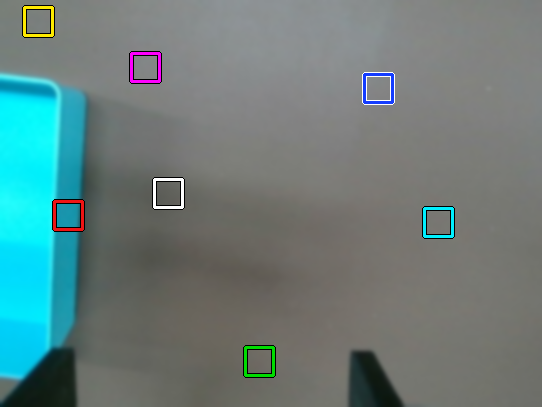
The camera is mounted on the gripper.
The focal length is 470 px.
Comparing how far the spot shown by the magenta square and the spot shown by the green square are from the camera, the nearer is the spot shown by the magenta square.
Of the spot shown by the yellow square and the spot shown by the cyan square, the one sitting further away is the spot shown by the cyan square.
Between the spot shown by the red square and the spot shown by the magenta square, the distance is 19 cm.
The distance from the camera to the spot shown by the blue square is 54 cm.
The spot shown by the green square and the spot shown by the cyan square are 29 cm apart.
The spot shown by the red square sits 51 cm from the camera.
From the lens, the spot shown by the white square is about 56 cm away.
